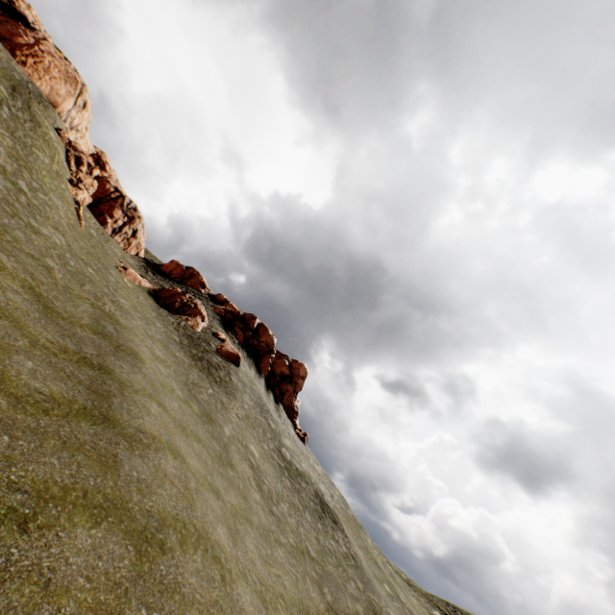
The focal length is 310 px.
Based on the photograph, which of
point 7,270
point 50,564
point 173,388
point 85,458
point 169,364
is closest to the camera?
point 50,564

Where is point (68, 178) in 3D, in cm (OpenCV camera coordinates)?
(-2087, -1130, 2688)

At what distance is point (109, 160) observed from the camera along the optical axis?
66.3m

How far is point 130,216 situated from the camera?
3862cm

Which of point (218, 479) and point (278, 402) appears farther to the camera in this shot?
point (278, 402)

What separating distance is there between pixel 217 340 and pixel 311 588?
21757 millimetres

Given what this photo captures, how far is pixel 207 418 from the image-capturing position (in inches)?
725

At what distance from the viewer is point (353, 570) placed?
21016 millimetres

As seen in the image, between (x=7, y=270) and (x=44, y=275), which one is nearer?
(x=7, y=270)

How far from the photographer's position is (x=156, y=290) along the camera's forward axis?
3253cm

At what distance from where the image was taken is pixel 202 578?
7523mm

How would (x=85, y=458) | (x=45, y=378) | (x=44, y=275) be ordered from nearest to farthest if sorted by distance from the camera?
1. (x=85, y=458)
2. (x=45, y=378)
3. (x=44, y=275)

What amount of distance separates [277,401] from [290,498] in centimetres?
2355

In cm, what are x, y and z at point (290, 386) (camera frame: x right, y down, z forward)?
(-265, 1250, 4850)

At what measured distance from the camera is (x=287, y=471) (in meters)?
24.6

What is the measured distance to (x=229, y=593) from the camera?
806 cm

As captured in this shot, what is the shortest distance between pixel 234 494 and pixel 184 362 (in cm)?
1121

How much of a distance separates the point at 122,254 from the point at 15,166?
17592 millimetres

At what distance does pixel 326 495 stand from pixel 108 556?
960 inches

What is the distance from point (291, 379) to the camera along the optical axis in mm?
49688

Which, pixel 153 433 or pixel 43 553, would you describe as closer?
pixel 43 553

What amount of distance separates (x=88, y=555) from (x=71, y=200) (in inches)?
1111

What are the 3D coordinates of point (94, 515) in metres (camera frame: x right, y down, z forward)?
(-4.31, 4.21, 6.23)
